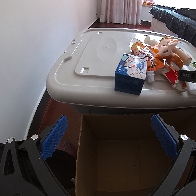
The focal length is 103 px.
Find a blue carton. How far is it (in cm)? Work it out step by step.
Position in the image: (130, 74)
Edges: (115, 71), (145, 76)
Size in the image = sqrt((145 - 115)**2 + (76 - 71)**2) = 30 px
Real size ~ 5.2 cm
Depth = focal length * real size / size in the image = 103 * 5.2 / 30 = 17.9 cm
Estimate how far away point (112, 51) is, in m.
0.329
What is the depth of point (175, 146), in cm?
5.6
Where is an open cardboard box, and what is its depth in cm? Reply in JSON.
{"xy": [125, 154], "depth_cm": 39.8}
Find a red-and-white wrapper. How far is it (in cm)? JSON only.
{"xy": [172, 77], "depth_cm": 21.4}
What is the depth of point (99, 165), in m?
0.366
